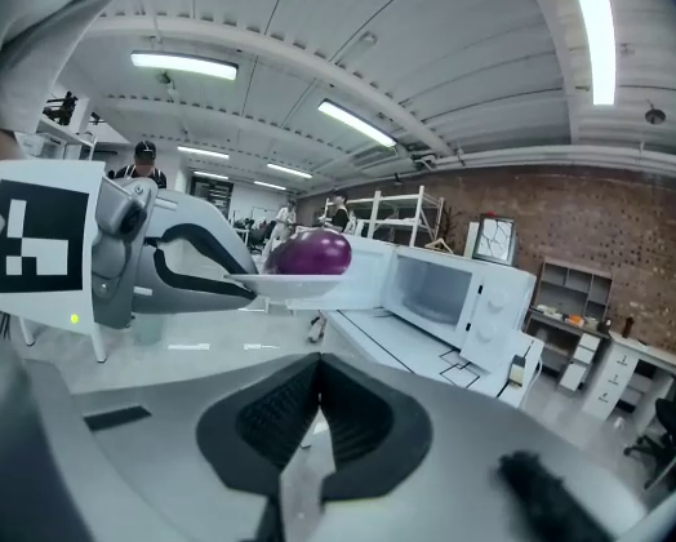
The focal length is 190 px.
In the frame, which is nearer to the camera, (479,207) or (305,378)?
(305,378)

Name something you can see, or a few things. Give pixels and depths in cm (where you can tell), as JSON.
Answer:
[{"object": "plate", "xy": [294, 284], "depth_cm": 12.6}, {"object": "microwave", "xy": [449, 287], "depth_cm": 74.9}, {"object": "eggplant", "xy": [312, 252], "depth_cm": 13.2}, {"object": "person", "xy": [143, 159]}]

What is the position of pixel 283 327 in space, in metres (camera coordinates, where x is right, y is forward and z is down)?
(-0.607, 2.096, 0.636)

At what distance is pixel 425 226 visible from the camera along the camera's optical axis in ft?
8.920

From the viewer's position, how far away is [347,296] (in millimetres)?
652

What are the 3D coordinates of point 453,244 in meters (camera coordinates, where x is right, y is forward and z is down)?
(1.695, 2.636, -0.367)

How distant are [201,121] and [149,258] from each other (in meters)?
4.262

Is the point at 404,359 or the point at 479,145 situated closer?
the point at 404,359

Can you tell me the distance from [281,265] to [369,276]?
549mm

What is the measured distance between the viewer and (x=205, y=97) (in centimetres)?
187.8

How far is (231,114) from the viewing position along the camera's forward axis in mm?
2369

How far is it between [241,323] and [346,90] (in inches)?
112.66

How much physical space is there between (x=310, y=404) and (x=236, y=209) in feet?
16.365

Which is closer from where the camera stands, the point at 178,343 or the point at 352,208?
the point at 178,343

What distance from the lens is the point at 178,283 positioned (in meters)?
0.121

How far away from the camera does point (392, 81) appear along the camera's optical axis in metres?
1.551

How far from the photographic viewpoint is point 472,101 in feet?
4.883

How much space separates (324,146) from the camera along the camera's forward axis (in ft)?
10.617
